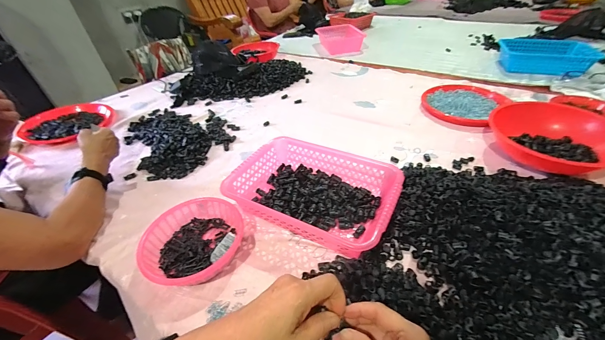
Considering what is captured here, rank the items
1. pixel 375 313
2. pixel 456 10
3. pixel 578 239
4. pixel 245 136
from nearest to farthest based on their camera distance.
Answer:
pixel 375 313 < pixel 578 239 < pixel 245 136 < pixel 456 10

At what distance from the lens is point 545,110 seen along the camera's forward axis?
604 mm

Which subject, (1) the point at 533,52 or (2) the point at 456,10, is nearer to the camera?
(1) the point at 533,52

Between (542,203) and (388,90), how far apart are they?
629 millimetres

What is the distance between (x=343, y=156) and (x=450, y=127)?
0.409m

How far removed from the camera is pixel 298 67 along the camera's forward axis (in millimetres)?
1140

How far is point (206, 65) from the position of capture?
1039 mm

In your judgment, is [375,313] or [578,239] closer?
[375,313]

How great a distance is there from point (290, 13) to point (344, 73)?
1.258 m

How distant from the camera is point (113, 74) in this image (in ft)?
7.175

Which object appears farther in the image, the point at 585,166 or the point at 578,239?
the point at 585,166

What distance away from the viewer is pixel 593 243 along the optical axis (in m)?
0.371

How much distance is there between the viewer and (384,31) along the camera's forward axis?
1629 millimetres

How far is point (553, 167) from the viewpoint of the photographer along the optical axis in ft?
1.790

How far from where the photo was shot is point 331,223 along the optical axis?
0.479 meters

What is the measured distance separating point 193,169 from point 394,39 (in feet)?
4.611

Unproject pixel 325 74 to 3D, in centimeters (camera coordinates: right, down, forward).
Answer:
(10.2, -41.6, 111.1)

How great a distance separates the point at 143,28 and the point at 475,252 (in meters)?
2.875

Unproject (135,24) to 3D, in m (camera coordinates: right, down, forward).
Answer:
(-1.436, -1.250, 2.187)

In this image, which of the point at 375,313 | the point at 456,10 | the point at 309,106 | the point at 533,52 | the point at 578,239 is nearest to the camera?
the point at 375,313

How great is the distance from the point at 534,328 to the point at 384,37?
1565 millimetres

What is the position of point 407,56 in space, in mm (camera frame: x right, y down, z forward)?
(532, -580, 1294)

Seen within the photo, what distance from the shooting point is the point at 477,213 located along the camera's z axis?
0.420 meters
